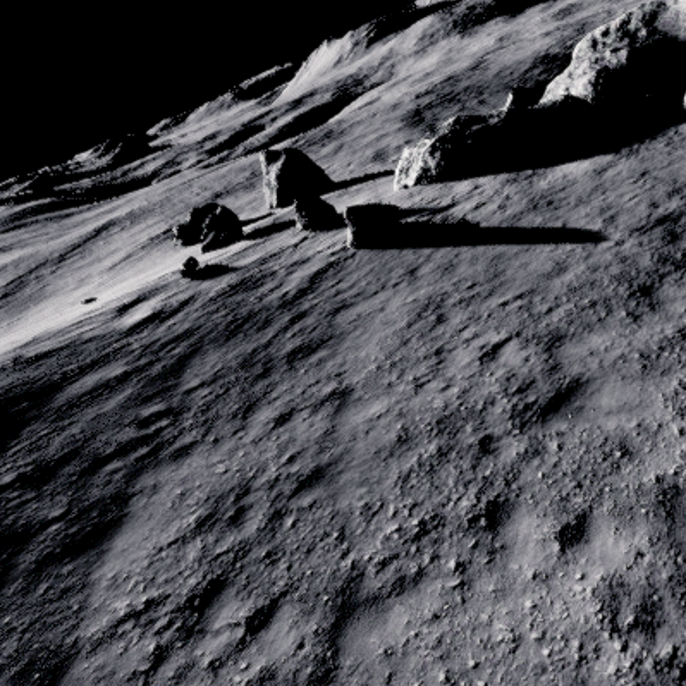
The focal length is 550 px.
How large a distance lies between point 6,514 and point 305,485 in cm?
611

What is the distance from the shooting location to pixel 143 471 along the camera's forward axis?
435 inches

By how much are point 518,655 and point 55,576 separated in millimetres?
7359

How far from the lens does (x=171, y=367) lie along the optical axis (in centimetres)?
1446

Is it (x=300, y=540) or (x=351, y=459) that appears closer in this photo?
(x=300, y=540)

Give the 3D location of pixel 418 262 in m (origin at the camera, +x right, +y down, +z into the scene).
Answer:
(2.10, -2.23, 14.86)

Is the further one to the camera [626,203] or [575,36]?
[575,36]

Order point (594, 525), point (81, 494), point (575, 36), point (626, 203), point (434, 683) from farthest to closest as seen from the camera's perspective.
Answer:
1. point (575, 36)
2. point (626, 203)
3. point (81, 494)
4. point (594, 525)
5. point (434, 683)

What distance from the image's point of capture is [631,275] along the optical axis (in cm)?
1078

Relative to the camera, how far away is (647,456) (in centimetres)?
719

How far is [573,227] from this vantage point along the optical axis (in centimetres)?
1343

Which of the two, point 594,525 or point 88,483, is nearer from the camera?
point 594,525

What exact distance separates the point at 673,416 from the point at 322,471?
5387 millimetres

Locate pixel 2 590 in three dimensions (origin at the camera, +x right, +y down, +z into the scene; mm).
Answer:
(-5426, 3949, 9400)

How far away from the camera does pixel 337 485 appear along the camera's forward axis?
348 inches

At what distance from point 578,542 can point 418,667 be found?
2356 millimetres

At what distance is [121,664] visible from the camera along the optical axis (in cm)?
759

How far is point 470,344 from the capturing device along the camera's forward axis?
10.8m

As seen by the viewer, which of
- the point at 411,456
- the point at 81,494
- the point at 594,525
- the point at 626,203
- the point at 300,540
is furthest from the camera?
the point at 626,203

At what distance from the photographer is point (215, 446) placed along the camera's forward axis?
10.9 m

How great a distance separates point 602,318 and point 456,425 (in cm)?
360

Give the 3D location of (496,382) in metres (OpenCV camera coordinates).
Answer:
(2.71, 0.68, 9.54)

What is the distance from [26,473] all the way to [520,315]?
1070 centimetres
